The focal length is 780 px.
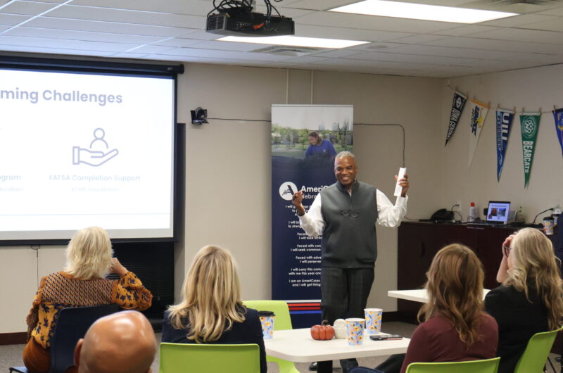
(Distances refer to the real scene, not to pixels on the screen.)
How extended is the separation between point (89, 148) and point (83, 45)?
1167 mm

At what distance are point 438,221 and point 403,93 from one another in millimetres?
1499

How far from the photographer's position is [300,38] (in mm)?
6402

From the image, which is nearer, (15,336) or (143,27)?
(143,27)

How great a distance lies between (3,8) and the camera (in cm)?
517

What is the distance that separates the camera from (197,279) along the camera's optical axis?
3.22 m

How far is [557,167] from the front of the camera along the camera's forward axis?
7516mm

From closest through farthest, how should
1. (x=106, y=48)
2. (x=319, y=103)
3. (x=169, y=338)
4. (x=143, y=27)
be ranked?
(x=169, y=338)
(x=143, y=27)
(x=106, y=48)
(x=319, y=103)

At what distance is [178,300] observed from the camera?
8203 millimetres

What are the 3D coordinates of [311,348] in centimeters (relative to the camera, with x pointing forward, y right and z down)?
(357, 14, 74)

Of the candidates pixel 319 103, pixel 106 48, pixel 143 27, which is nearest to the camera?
pixel 143 27

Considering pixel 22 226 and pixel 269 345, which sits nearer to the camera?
pixel 269 345

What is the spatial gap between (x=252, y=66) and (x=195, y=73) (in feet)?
2.04

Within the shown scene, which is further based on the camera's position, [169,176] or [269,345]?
[169,176]

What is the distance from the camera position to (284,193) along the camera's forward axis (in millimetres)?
7953

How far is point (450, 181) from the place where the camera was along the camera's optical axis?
8.98 meters

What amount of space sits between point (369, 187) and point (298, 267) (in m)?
2.37

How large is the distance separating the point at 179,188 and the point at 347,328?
461 centimetres

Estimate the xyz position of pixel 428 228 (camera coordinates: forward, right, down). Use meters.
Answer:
(8.46, 1.60, 0.46)

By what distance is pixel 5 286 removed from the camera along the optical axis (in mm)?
7301

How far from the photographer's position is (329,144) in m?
7.95

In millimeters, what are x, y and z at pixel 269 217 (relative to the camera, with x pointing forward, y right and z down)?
(8250, -131, 326)

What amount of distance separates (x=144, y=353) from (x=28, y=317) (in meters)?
3.22
